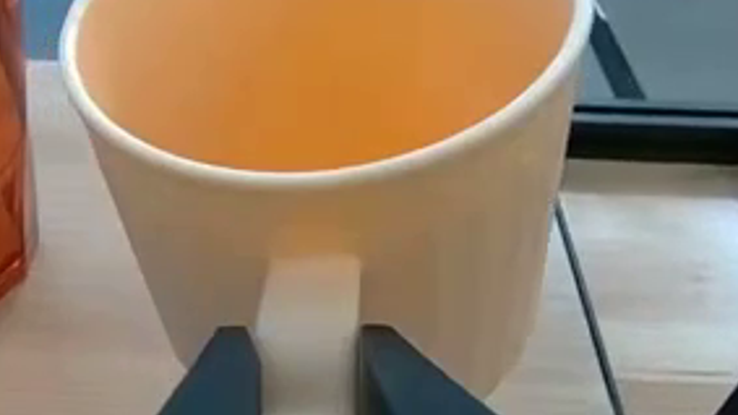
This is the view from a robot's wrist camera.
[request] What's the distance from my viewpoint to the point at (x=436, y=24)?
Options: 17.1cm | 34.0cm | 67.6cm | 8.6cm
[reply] 17.1cm
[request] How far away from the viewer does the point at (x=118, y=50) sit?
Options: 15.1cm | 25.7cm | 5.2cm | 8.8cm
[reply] 15.1cm
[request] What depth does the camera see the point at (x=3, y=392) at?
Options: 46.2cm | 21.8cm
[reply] 21.8cm
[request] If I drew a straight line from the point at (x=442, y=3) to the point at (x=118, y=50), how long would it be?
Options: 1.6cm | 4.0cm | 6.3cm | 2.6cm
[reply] 6.3cm
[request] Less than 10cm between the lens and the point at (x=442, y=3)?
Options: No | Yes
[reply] No
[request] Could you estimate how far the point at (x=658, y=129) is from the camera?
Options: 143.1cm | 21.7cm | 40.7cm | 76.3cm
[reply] 40.7cm
